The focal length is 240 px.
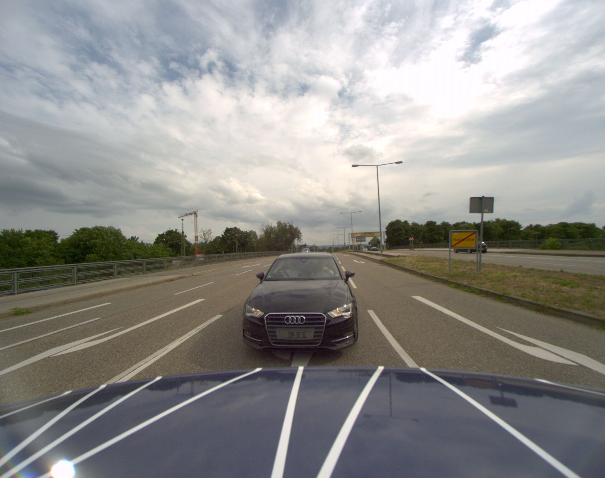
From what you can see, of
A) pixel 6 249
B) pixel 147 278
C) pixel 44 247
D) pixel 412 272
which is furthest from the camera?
pixel 44 247

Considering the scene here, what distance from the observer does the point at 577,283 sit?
21.1 ft

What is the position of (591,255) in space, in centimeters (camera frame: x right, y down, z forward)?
(2088, 119, 1710)

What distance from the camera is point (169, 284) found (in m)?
12.8

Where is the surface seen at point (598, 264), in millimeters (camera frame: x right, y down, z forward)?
(15325, 1344, 12216)

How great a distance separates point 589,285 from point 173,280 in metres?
16.7

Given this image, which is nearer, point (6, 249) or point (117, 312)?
point (117, 312)

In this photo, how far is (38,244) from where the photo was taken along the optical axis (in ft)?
204

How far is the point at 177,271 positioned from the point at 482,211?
19254 mm

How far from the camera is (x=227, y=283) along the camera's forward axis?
1201cm

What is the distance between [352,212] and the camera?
204 ft

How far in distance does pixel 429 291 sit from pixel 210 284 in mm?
9838

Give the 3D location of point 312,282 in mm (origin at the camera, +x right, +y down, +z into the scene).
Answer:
(236, 967, 5185)

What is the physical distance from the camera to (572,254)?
59.5 ft

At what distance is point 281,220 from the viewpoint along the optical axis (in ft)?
236

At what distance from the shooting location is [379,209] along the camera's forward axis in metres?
26.8

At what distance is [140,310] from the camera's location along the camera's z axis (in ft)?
23.4

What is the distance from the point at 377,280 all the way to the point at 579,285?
5.89m

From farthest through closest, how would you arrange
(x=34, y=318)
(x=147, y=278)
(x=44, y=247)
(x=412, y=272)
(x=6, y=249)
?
(x=44, y=247)
(x=6, y=249)
(x=147, y=278)
(x=412, y=272)
(x=34, y=318)

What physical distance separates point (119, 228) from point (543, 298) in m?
88.1

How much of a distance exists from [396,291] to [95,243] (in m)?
81.8

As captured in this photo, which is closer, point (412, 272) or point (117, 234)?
point (412, 272)

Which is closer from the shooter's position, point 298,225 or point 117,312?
point 117,312
